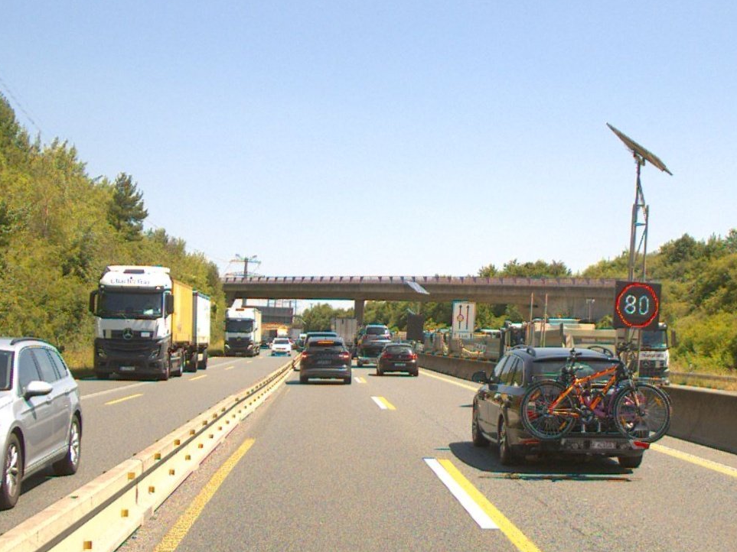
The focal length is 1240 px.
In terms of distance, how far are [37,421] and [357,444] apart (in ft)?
23.3

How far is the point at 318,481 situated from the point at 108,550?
524 centimetres

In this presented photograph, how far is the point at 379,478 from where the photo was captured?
45.0 feet

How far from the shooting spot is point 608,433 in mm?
13783

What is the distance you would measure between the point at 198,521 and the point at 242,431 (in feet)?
32.8

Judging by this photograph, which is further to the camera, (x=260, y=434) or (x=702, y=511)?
(x=260, y=434)

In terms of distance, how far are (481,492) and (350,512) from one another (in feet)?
6.67

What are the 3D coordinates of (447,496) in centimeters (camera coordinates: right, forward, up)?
(78, 1223, -209)

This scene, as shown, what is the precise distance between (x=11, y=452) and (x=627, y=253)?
21.4 meters

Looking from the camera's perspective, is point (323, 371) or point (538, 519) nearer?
point (538, 519)

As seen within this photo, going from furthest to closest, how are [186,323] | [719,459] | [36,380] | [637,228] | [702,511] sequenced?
1. [186,323]
2. [637,228]
3. [719,459]
4. [36,380]
5. [702,511]

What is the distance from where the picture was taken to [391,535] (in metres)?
9.73

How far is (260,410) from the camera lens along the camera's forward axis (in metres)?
25.9

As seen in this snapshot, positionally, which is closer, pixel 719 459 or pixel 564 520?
pixel 564 520

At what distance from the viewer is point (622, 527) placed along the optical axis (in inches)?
399

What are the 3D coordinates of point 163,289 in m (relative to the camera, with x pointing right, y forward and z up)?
(-7.39, 44.53, -0.47)

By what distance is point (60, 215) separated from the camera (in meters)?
72.8

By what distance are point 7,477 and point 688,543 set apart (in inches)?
236

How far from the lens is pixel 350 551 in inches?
348

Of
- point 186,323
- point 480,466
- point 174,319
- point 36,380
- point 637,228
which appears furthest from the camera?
point 186,323

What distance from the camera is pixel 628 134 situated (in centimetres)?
2975

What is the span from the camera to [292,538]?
9.38 metres

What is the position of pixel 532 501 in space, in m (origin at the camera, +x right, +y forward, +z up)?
(1.57, 11.78, -2.07)
